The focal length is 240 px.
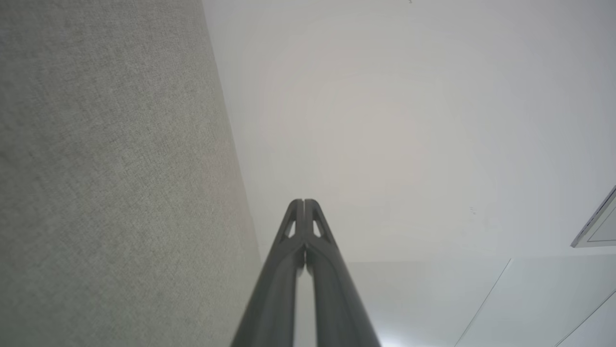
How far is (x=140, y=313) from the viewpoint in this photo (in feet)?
0.568

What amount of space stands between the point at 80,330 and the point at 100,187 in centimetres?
8.6

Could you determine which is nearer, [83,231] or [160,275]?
[83,231]

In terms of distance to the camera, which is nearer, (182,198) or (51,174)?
(51,174)

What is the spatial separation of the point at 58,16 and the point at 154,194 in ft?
0.414

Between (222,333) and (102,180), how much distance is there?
26.5 centimetres

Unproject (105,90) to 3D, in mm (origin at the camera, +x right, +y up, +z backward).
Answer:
(-134, 62, -149)

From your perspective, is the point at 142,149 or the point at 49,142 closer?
the point at 49,142

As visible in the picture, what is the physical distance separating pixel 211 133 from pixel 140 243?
0.173 meters

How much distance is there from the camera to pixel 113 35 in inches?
6.13

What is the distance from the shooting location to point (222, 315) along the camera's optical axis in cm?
31.1

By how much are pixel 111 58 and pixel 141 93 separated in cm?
3.1

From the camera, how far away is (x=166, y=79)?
21.4cm

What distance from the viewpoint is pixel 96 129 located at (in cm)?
14.3

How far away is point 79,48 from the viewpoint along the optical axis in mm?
131

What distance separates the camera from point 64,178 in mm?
124

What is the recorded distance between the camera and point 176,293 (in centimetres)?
21.6

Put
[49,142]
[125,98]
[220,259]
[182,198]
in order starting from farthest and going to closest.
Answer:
[220,259] > [182,198] > [125,98] > [49,142]

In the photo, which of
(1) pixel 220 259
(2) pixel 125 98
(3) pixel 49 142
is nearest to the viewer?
(3) pixel 49 142

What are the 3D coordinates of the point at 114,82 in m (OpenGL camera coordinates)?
(-0.133, 0.070, -0.156)

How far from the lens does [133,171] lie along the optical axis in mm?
171

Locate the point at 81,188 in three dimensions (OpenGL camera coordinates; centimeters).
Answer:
(-13.4, -0.2, -13.3)

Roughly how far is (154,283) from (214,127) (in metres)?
0.207
